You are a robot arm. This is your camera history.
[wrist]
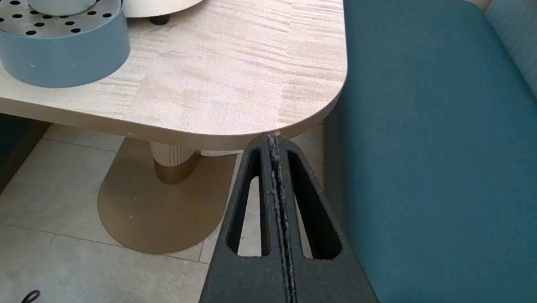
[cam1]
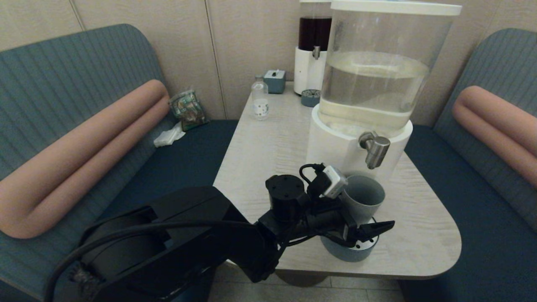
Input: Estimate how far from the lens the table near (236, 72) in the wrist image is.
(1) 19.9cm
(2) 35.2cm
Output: 2
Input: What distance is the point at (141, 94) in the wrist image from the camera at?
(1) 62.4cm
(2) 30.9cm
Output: 2
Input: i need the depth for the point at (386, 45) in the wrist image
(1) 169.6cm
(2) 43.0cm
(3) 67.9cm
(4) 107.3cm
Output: 4
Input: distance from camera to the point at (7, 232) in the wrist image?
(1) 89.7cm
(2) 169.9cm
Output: 1
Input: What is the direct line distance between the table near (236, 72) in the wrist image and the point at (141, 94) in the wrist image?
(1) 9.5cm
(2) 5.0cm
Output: 1
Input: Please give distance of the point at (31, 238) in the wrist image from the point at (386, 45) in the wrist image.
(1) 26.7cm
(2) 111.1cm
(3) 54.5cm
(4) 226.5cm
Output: 2
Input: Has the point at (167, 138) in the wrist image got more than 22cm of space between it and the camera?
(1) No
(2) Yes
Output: 2
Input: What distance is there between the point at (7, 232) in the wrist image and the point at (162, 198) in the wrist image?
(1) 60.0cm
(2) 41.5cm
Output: 2
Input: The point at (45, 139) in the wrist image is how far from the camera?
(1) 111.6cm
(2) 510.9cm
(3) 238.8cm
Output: 1
